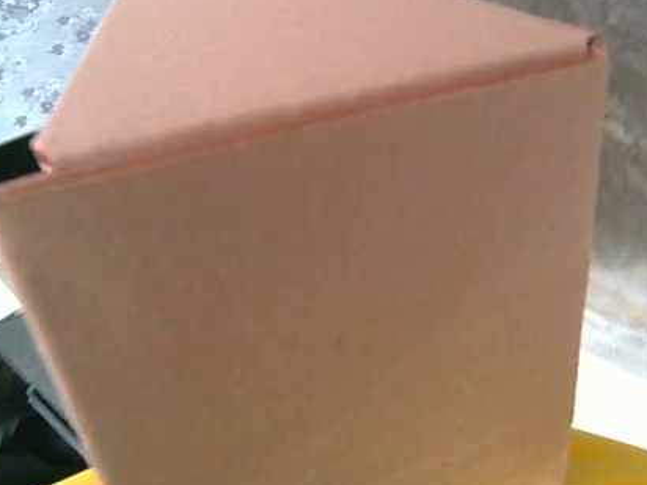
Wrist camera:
(1) Pixel [5, 399] — depth? Tell me briefly.
Solution: Somewhere near 290 millimeters.
(2) Pixel [633, 380] — depth? Tell me briefly.
Solution: Somewhere near 150 millimeters.
(3) Pixel [52, 391] — depth? Tell me briefly.
Solution: Somewhere near 208 millimeters.
